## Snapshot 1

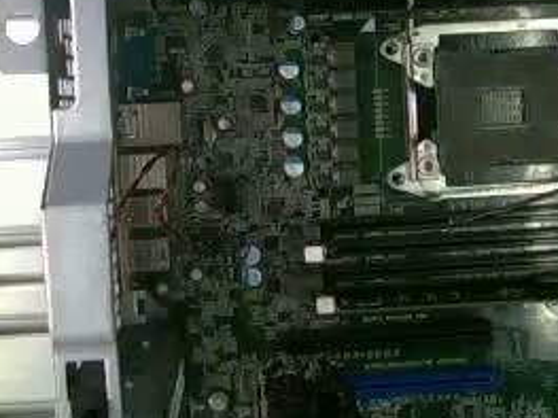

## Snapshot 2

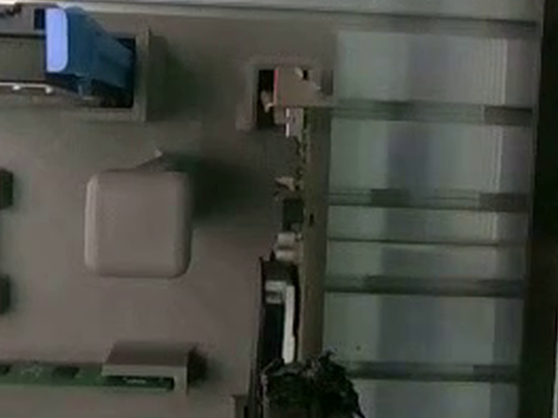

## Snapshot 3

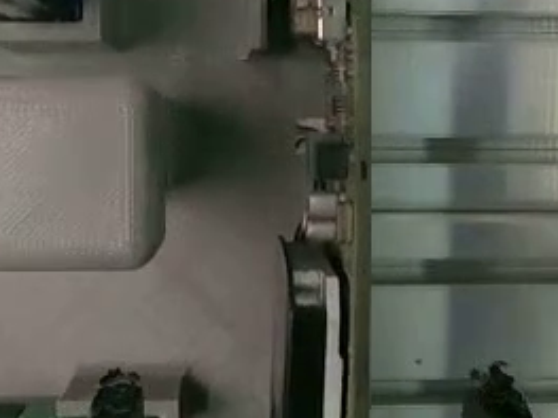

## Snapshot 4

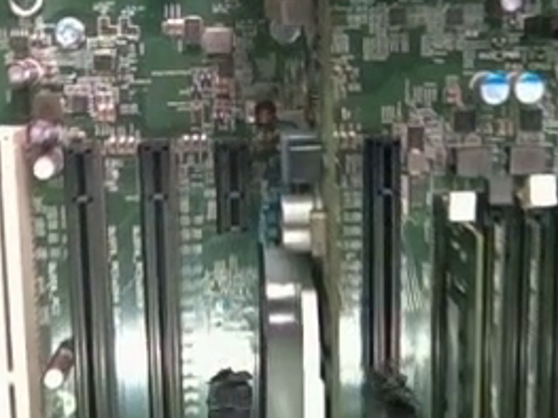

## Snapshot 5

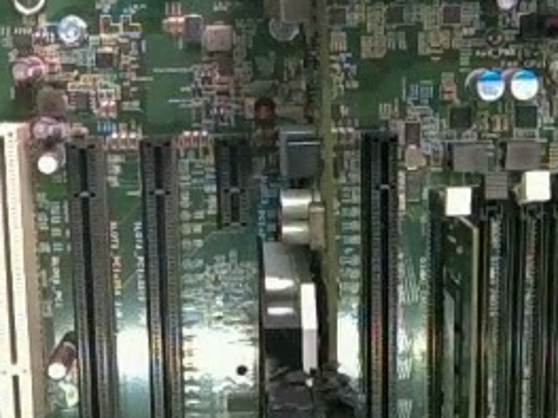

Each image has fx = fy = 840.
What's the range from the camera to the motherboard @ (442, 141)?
23.6 centimetres

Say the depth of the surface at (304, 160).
17.4 centimetres

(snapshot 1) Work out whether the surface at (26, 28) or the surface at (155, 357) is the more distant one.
the surface at (155, 357)

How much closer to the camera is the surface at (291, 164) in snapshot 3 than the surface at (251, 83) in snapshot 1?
9.0 centimetres

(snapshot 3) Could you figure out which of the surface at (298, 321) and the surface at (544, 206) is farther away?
the surface at (544, 206)

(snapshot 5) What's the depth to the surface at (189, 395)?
24.7 centimetres

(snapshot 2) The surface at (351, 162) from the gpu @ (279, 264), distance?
8.6 centimetres

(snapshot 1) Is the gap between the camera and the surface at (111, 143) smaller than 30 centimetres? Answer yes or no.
yes

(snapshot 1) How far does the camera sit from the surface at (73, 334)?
21.2 centimetres

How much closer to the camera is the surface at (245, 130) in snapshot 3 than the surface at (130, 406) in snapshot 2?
11.6 centimetres

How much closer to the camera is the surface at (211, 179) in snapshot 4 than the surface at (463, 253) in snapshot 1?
13.3 centimetres

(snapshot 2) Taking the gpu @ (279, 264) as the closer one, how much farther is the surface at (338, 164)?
6.7 centimetres

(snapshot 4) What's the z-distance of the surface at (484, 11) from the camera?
22.6 centimetres

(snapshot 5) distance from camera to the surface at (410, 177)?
23.7 centimetres

